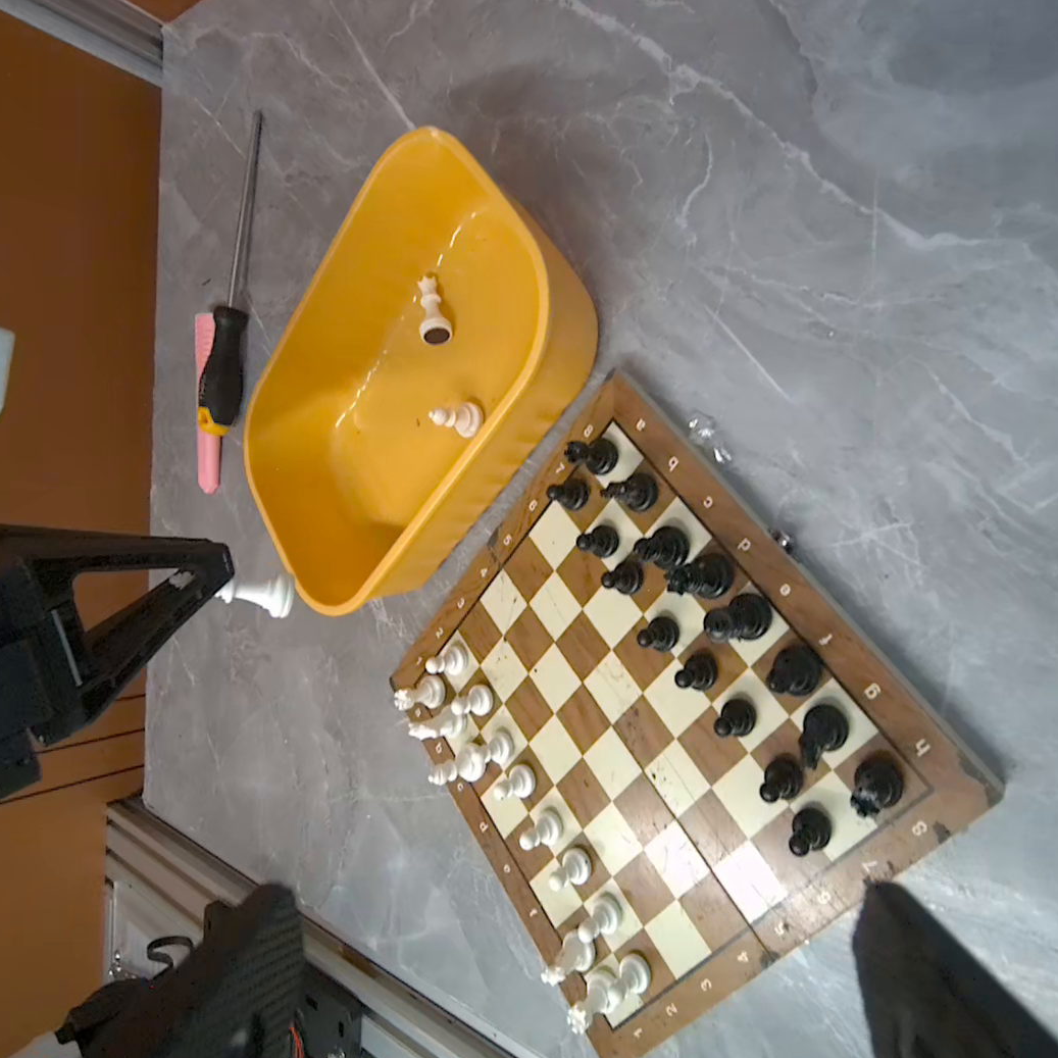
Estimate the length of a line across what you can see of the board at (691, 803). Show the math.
Physical span ~ 24.1 cm
Opposite edges: (471, 563), (813, 935)
Span in the image = sqrt((813 - 471)**2 + (935 - 563)**2) = 505 px
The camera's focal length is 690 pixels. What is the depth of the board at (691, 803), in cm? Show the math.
Distance = focal length * physical span / span in the image = 690 * 24.1 / 505 = 32.9 cm
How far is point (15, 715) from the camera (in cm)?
21.6
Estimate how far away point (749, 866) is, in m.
0.308
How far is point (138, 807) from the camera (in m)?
0.720
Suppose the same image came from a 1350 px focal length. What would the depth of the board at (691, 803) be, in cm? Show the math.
Distance = focal length * physical span / span in the image = 1350 * 24.1 / 505 = 64.4 cm
